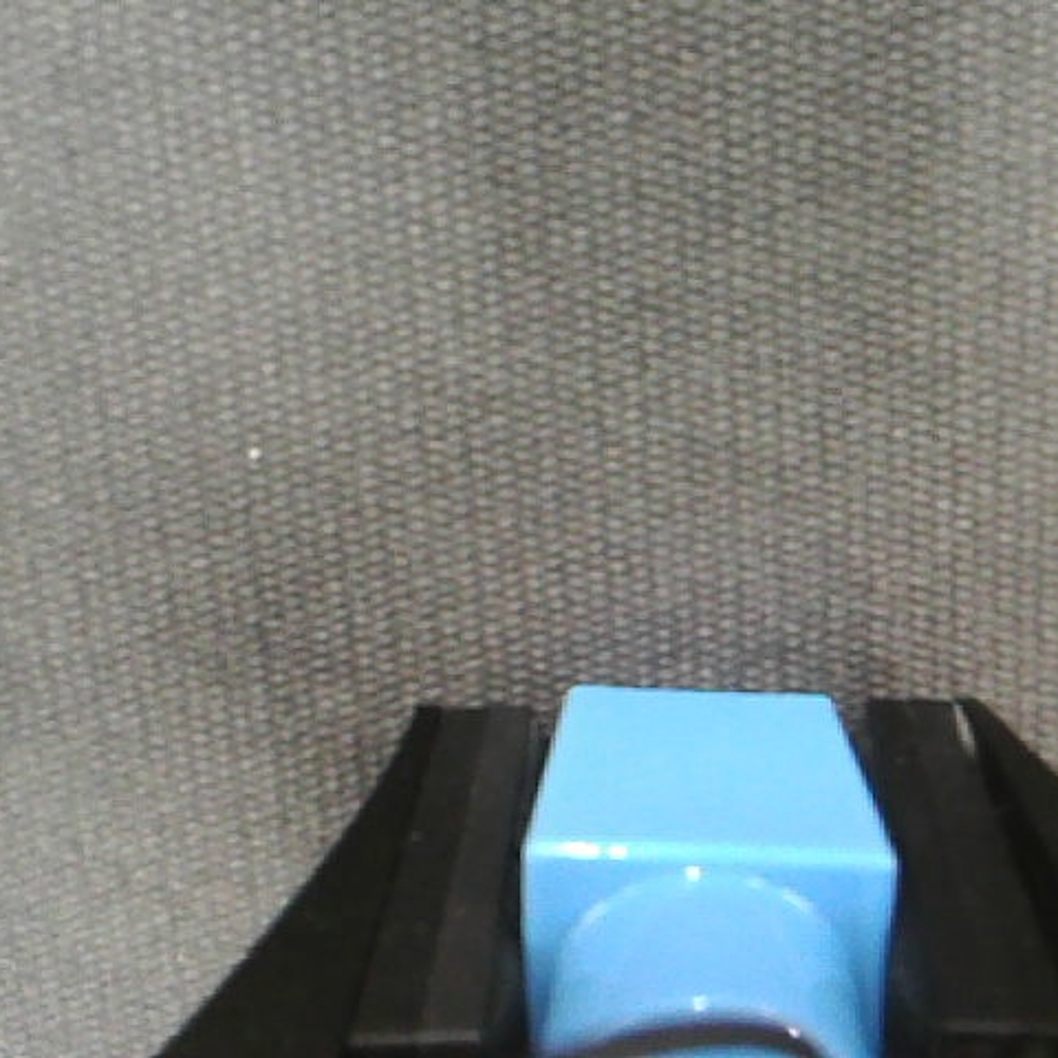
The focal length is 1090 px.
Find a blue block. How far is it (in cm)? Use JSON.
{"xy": [697, 805], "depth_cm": 8.9}
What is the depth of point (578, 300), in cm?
12.1
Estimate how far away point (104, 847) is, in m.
0.134
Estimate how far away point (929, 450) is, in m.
0.123
